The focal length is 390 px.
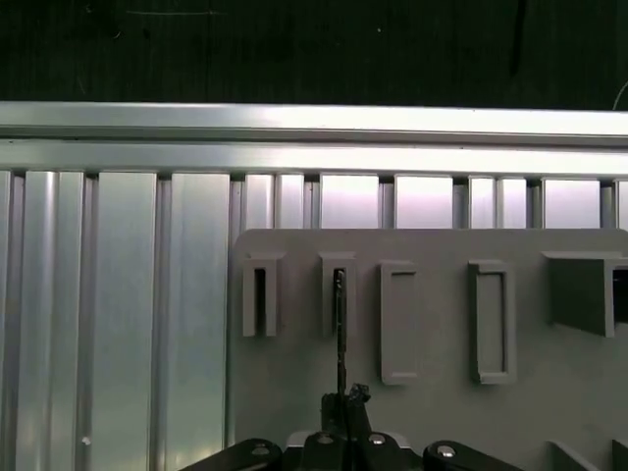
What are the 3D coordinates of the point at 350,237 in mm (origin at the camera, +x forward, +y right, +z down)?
(197, 19, -1)

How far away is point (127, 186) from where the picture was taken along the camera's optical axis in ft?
0.67

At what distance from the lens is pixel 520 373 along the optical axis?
19.7cm

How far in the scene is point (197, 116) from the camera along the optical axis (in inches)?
8.00

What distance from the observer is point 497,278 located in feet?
0.62

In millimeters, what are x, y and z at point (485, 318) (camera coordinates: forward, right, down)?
(188, 84, 38)

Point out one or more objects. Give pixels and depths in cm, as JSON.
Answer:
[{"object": "grey holder", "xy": [432, 411], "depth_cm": 19.7}]

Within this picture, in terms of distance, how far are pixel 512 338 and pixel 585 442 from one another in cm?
7.1

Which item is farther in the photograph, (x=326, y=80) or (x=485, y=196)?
(x=326, y=80)

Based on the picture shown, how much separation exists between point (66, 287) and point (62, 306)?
0.01m

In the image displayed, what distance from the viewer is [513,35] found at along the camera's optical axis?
1.01m

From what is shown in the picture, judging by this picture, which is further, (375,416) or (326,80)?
(326,80)

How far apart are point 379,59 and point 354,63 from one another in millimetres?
65

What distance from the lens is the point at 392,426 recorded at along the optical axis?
197mm

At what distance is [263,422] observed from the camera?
0.20 metres

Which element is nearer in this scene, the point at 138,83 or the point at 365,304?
the point at 365,304

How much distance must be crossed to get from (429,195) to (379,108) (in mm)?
53

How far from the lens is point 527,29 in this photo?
1011mm
